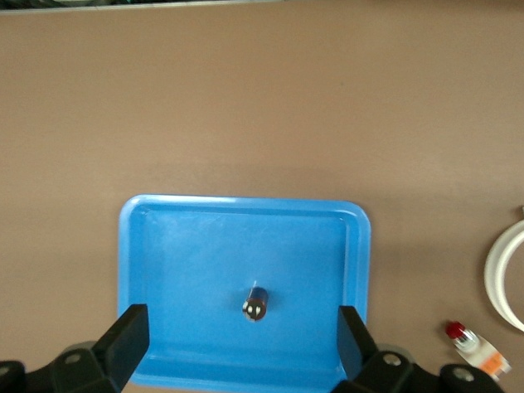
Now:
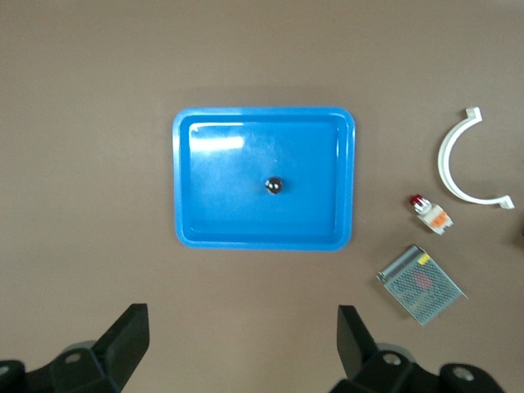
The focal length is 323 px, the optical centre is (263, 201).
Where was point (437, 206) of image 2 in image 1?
[487, 344]
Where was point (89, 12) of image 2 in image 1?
[21, 61]
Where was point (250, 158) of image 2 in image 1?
[226, 261]
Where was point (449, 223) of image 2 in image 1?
[505, 367]
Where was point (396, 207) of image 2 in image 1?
[426, 336]
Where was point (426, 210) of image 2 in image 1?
[472, 348]
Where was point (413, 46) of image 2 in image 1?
[450, 120]
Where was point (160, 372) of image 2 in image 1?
out of view
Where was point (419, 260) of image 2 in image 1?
out of view
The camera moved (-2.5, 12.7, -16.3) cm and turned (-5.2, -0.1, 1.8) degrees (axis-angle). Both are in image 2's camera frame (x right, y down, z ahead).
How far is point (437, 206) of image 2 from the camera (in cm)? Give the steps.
In image 1: (487, 344)
Lens distortion: small
Corrected for the turn = (487, 344) rotated by (5.2, 0.1, -1.8) degrees = (484, 304)
Disparity in y = 304 - 206 = 98 px
Pixels from centre = 304 - 201 = 103 px
Depth = (focal length × move down - pixels from centre × move ahead) / disparity = (323 × 12.7 - 103 × (-16.3)) / 98 = (4102.1 - (-1678.9)) / 98 = 5781 / 98 = 59.0 cm
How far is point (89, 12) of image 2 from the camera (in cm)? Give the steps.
In image 1: (21, 61)
Lens distortion: small
Corrected for the turn = (21, 61) rotated by (5.2, 0.1, -1.8) degrees = (6, 33)
Disparity in x = 6 - 89 = -83 px
Pixels from centre = 6 - 263 = -257 px
Depth = (focal length × move right - pixels from centre × move ahead) / disparity = (323 × (-2.5) - (-257) × (-16.3)) / (-83) = (-807.5 - 4189.1) / (-83) = -4996.6 / (-83) = 60.2 cm
